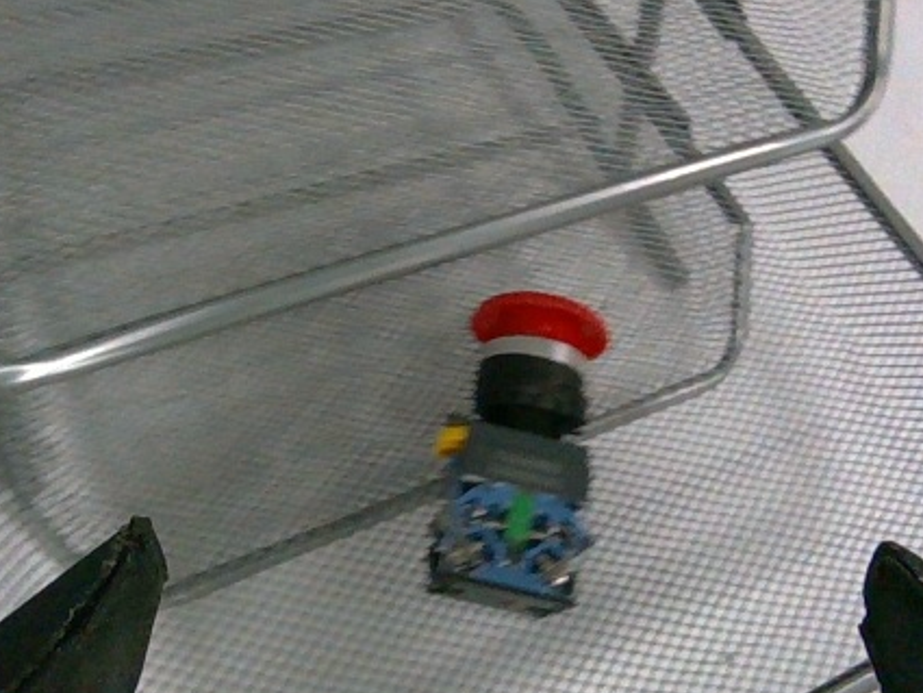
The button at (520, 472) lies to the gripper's right.
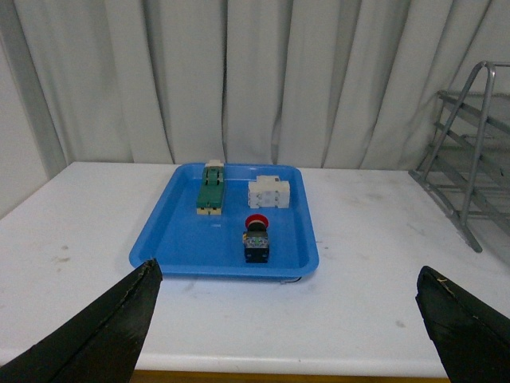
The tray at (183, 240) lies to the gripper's left.
